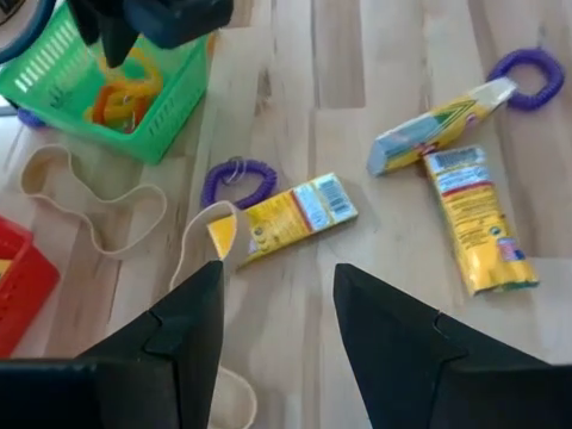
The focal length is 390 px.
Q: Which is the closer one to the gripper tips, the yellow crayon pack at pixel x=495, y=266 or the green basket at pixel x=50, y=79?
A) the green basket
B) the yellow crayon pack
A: B
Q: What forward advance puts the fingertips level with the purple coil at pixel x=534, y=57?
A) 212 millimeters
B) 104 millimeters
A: A
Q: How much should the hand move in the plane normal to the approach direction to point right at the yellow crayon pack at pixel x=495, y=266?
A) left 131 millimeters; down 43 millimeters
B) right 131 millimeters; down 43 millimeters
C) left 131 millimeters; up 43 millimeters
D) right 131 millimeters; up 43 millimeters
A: B
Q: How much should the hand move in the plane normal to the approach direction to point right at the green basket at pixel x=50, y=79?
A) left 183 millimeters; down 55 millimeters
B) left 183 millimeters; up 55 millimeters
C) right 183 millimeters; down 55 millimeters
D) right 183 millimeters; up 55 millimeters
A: B
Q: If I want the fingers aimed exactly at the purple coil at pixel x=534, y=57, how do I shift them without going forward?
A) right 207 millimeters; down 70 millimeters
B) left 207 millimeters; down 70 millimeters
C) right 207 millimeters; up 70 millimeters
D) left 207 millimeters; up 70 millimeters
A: C
